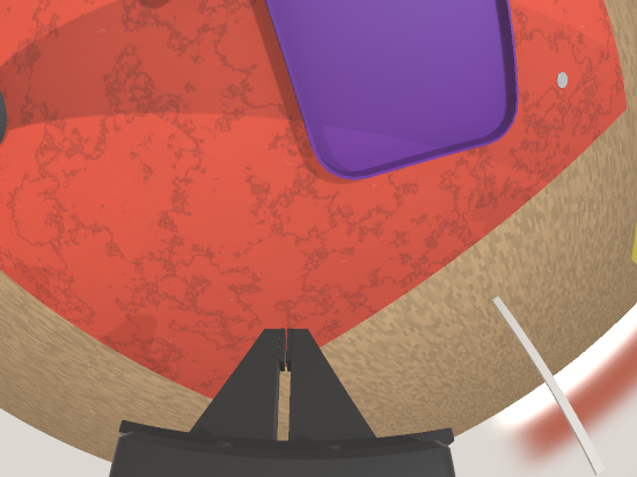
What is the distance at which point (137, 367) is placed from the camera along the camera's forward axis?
163.1 cm

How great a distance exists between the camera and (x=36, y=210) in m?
0.271

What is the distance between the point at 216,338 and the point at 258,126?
0.303 m

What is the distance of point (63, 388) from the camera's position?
5.658 ft

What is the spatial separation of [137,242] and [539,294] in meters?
2.378

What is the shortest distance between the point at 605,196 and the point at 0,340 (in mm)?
4200

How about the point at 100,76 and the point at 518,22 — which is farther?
the point at 518,22

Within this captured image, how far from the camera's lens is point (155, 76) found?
232 millimetres

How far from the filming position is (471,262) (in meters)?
1.537

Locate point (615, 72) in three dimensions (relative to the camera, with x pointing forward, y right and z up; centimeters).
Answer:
(27.7, 43.5, 23.8)

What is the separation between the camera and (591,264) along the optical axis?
1845 millimetres

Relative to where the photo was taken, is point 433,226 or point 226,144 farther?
point 433,226

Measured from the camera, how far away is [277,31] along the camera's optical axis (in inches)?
8.54

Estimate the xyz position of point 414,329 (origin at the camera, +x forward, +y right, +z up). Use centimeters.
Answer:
(177.0, 56.0, -53.1)

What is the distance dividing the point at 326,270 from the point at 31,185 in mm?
368

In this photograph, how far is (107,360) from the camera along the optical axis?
1.569 m
